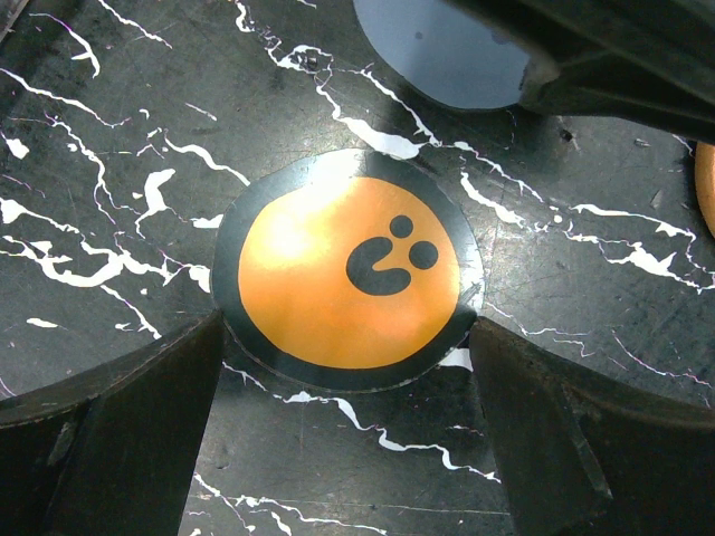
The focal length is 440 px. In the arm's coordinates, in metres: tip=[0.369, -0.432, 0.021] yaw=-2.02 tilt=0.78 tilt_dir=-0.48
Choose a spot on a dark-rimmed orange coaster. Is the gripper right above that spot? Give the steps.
Dark-rimmed orange coaster: at (349, 274)
Where the gripper would land: (343, 325)
Gap right in the picture ≈ 0.001 m
Gap up in the picture ≈ 0.018 m
Picture right, in the arm's axes = (cos(yaw), sin(yaw)) = (cos(-2.02), sin(-2.02)) = (-0.434, -0.901)
Picture up, in the arm's axes = (-sin(yaw), cos(yaw)) = (0.901, -0.434)
Move = gap right × picture right + gap up × picture up = 0.001 × (-0.434, -0.901) + 0.018 × (0.901, -0.434) = (0.016, -0.009) m
Target = tip + move = (0.369, -0.432) + (0.016, -0.009) = (0.385, -0.441) m
Length of the move = √(0.016² + (-0.009)²) = 0.018 m
Lined up (within 0.02 m)? 0.018 < 0.02, so yes
